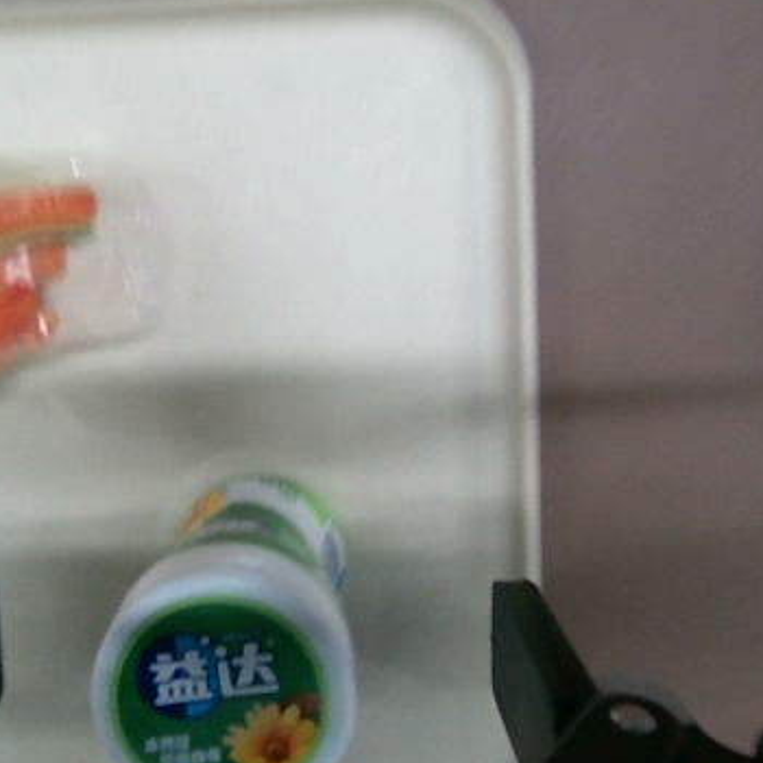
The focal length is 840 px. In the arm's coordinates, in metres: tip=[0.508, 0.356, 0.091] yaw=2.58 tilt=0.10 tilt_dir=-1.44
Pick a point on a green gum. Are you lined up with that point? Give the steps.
Green gum: pixel (227, 661)
Where the gripper would land: (262, 562)
Gap right in the image: about -0.008 m
Gap up in the image: about -0.019 m
Image right, in the arm's axes = (cos(yaw), sin(yaw)) = (cos(2.58), sin(2.58)) = (-0.846, 0.533)
Image up, in the arm's axes = (-sin(yaw), cos(yaw)) = (-0.533, -0.846)
Move = gap right * image right + gap up * image up = -0.008 * (-0.846, 0.533) + (-0.019) * (-0.533, -0.846) = (0.017, 0.012) m
Target = tip + move = (0.508, 0.356) + (0.017, 0.012) = (0.525, 0.368) m
Distance to move = sqrt(0.017^2 + 0.012^2) = 0.021 m
Lined up (within 0.02 m)? 0.021 >= 0.02, so no
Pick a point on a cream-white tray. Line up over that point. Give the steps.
Cream-white tray: pixel (319, 171)
Where the gripper would land: (262, 562)
Gap right in the image: about 0.008 m
Gap up in the image: about 0.087 m
Image right, in the arm's axes = (cos(yaw), sin(yaw)) = (cos(2.58), sin(2.58)) = (-0.846, 0.533)
Image up, in the arm's axes = (-sin(yaw), cos(yaw)) = (-0.533, -0.846)
Move = gap right * image right + gap up * image up = 0.008 * (-0.846, 0.533) + 0.087 * (-0.533, -0.846) = (-0.053, -0.069) m
Target = tip + move = (0.508, 0.356) + (-0.053, -0.069) = (0.455, 0.287) m
Distance to move = sqrt((-0.053)^2 + (-0.069)^2) = 0.087 m
Already lined up (within 0.02 m)? 0.087 >= 0.02, so no
